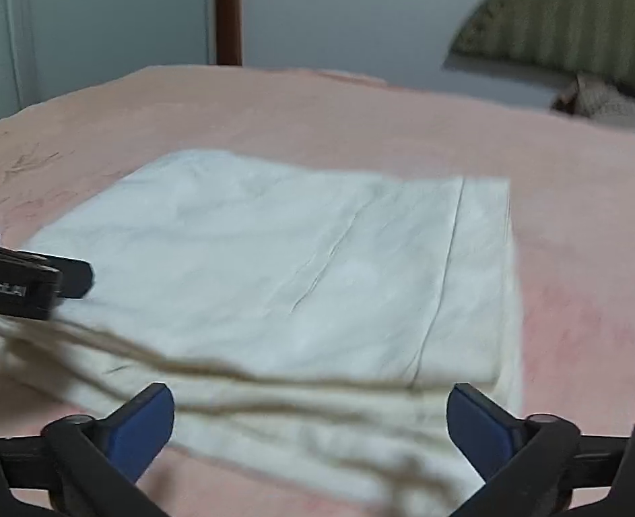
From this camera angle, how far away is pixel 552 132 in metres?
0.578

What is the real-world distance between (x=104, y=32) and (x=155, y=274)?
1.110m

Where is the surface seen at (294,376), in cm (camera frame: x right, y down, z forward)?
(-0.9, 4.5, 18.8)

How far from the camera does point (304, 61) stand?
1533 mm

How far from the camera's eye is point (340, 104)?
610 mm

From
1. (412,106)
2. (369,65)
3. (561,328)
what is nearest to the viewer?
(561,328)

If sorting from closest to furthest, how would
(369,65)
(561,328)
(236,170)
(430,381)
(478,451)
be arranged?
(478,451) < (430,381) < (561,328) < (236,170) < (369,65)

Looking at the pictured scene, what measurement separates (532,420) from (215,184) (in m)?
0.278

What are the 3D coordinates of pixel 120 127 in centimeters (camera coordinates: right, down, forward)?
(-22.2, -14.9, 52.4)

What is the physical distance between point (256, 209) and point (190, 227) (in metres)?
0.045

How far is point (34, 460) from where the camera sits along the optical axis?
0.078 meters

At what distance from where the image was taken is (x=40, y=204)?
37.1 centimetres

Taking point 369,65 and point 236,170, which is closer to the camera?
point 236,170

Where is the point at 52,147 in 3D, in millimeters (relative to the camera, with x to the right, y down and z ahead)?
(-281, -120, 474)

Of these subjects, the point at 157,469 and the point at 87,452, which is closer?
the point at 87,452

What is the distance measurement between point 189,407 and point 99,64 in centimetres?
116.4

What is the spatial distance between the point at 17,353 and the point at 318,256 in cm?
17.0

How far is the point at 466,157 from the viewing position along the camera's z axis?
0.482 metres

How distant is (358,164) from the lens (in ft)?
1.493

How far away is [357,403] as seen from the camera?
7.32 inches

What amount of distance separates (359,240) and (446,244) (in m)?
0.050

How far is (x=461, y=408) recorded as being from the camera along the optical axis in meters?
0.120
